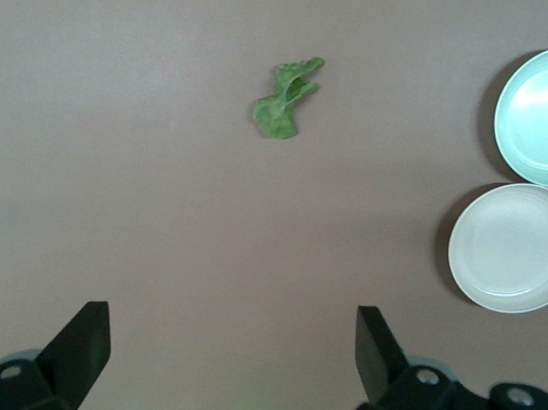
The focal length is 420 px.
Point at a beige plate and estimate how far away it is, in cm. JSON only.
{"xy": [517, 249], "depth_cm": 63.0}
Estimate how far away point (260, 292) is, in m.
0.661
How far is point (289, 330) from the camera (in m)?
0.669
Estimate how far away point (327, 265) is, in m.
0.651
